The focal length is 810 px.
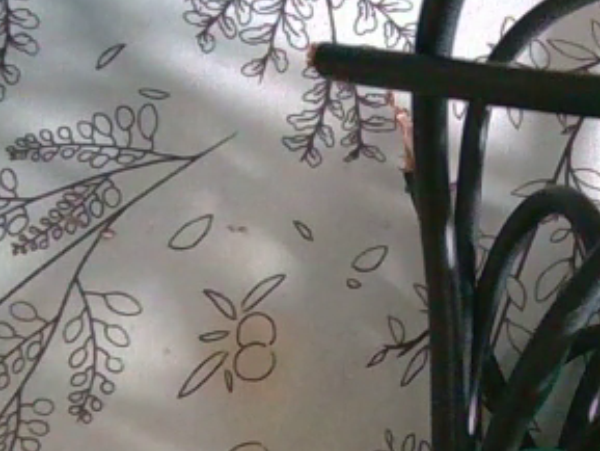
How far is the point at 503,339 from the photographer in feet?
0.349

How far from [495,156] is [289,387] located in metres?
0.043

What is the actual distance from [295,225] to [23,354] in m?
0.037

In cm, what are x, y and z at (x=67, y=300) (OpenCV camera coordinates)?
(-2.9, 0.9, 10.7)

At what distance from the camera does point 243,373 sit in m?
0.105

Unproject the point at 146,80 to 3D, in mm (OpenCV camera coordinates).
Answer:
(-20, -20, 115)

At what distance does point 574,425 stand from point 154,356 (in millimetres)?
53

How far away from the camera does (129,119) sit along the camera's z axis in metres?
0.114

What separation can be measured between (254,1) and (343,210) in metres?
0.033

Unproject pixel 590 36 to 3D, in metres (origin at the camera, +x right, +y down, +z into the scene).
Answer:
(0.044, -0.029, 0.119)

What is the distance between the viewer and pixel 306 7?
11.9 centimetres

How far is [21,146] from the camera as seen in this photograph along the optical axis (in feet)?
0.369

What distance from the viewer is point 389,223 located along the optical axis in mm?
111

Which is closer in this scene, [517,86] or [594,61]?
[517,86]

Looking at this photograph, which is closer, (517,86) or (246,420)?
(517,86)

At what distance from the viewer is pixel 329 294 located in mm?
108

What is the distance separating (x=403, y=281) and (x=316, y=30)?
0.039m

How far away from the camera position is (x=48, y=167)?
112mm

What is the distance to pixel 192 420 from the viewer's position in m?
0.103
